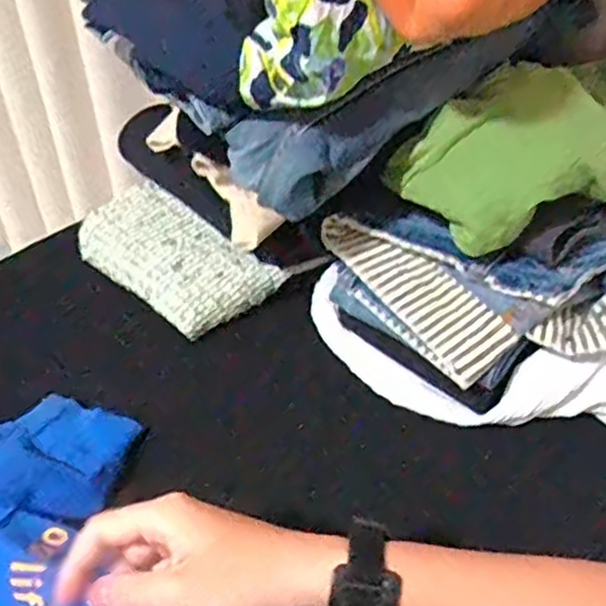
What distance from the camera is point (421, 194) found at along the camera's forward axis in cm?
52.6

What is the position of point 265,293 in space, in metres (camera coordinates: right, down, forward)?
(-0.032, -0.007, 0.627)

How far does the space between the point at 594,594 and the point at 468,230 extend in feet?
0.863

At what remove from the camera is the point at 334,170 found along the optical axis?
1.586 ft

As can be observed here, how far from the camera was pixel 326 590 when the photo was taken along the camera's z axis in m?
0.345

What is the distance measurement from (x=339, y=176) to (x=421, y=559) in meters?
0.261

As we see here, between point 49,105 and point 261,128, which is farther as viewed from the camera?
point 49,105

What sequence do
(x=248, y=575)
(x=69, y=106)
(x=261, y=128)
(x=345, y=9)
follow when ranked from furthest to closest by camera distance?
1. (x=69, y=106)
2. (x=261, y=128)
3. (x=345, y=9)
4. (x=248, y=575)

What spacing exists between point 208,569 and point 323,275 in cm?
33.3

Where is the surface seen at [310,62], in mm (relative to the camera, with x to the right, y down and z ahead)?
(6, -139, 421)

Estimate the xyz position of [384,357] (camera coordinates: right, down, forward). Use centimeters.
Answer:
(7.0, 4.7, 57.9)

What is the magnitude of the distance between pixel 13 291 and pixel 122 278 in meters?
0.109

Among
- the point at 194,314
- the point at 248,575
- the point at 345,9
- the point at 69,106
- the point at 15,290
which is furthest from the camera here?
the point at 69,106

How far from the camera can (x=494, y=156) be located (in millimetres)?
502

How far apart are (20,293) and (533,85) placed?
0.492 meters

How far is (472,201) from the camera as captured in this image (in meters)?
0.502

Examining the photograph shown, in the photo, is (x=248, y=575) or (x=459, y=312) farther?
(x=459, y=312)

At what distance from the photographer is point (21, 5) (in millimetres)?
999

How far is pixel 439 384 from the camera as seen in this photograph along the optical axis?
21.86 inches

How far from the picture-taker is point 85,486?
0.480m

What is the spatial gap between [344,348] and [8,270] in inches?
12.61

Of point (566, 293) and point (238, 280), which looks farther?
point (238, 280)

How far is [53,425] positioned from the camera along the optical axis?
20.39 inches
